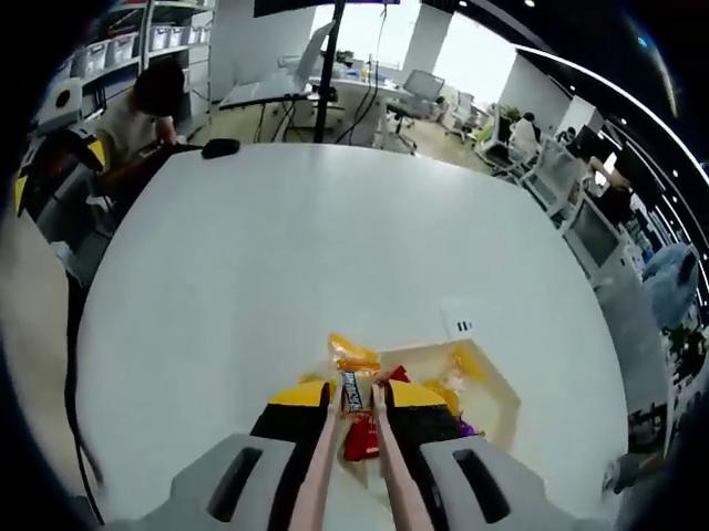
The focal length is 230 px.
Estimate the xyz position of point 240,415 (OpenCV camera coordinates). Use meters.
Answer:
(-0.117, 0.142, 0.181)

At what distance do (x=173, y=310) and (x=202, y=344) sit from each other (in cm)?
6.6

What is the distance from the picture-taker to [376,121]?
195.5 centimetres

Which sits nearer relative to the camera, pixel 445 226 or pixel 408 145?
pixel 445 226

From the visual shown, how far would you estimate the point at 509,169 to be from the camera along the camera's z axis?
1.676m

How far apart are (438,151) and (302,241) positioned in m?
3.059

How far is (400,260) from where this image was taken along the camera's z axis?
1.115 feet

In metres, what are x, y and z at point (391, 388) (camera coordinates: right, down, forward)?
(0.015, 0.051, 0.095)

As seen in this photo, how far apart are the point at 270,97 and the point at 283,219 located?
44.3 cm

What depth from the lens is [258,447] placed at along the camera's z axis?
49mm

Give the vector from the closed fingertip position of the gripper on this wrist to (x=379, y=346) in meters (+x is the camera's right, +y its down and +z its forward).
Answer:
(0.012, 0.028, 0.128)

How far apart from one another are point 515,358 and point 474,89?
5243 mm

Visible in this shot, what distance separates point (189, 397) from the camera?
0.174 metres

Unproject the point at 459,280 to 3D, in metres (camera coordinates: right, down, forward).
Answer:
(0.155, 0.011, 0.340)

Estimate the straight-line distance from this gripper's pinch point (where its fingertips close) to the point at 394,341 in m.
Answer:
0.142

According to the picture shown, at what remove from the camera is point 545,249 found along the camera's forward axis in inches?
18.68

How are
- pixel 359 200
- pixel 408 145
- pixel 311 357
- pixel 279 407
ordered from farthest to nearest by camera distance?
pixel 408 145 > pixel 359 200 > pixel 311 357 > pixel 279 407

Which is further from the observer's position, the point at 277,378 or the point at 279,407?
the point at 277,378

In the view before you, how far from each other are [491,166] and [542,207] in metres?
2.014

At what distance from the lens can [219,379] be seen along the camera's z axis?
196mm

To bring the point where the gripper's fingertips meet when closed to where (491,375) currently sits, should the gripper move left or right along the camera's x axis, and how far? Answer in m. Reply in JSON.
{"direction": "right", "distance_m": 0.143}

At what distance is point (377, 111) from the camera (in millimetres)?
1865

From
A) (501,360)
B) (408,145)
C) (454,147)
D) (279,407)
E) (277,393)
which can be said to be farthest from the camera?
(454,147)

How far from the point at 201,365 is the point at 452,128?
4.565 metres

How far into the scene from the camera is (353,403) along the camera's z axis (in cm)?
10.9

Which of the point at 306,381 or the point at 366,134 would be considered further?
the point at 366,134

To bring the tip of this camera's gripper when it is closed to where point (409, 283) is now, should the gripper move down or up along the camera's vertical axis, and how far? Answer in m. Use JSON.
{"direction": "up", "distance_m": 0.041}
